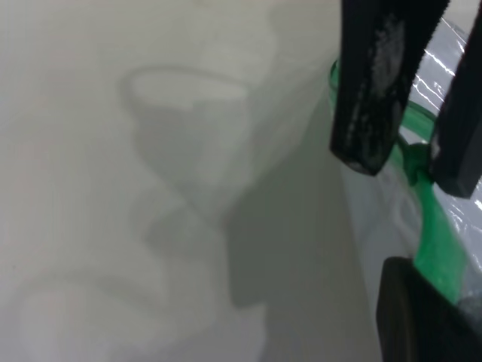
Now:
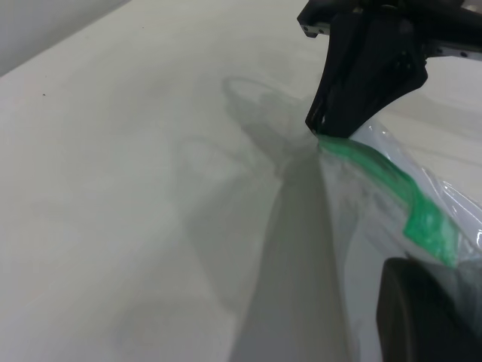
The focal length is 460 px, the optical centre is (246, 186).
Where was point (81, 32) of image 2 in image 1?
out of view
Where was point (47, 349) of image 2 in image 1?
out of view
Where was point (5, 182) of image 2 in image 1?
out of view
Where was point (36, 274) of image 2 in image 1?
out of view
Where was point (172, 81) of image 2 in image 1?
out of view
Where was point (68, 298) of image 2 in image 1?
out of view
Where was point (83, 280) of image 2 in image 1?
out of view
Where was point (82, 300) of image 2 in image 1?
out of view
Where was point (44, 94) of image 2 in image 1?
out of view
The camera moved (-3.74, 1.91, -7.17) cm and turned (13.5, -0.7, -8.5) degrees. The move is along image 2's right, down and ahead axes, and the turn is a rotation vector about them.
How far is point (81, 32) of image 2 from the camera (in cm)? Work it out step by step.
Match in image 1: out of view, so can't triangulate
Estimated depth ~ 39.2 cm
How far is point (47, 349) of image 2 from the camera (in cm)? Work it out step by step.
Match in image 1: out of view, so can't triangulate
Estimated depth ~ 19.3 cm
